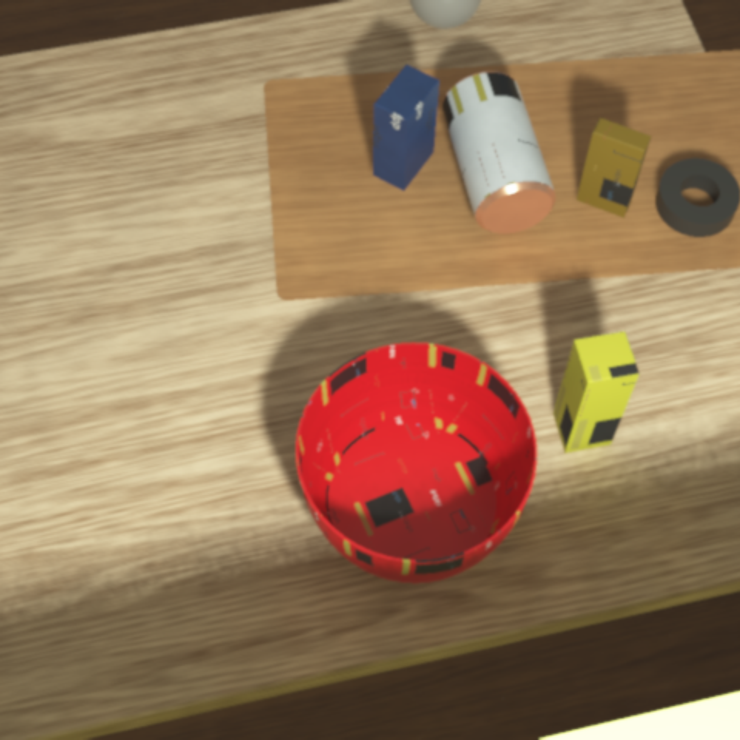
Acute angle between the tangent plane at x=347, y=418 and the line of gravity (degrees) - 16°
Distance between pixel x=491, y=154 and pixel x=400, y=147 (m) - 0.073 m
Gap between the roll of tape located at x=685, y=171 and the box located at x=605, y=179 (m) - 0.021 m
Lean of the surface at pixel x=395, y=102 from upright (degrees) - 89°
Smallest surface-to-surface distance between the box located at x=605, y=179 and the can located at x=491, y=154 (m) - 0.028 m
